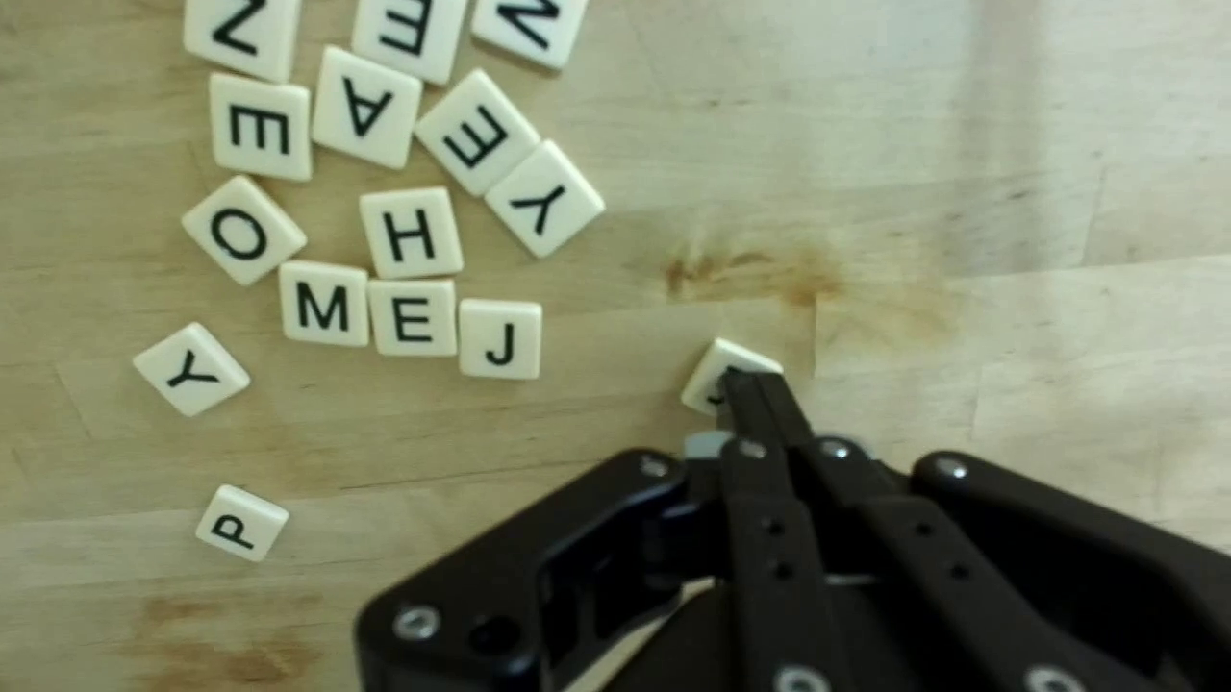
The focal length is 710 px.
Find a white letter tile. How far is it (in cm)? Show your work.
Pixel: (189, 368)
Edges: (163, 340), (220, 401)
Apparent size = sqrt((220 - 163)^2 + (401 - 340)^2) = 83 px
Actual size ≈ 1.8 cm
Distance from the camera = focal length * actual size / apparent size = 710 * 1.8 / 83 = 15.4 cm
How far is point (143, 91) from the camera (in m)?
0.140
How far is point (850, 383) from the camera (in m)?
0.175
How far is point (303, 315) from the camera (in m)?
0.158
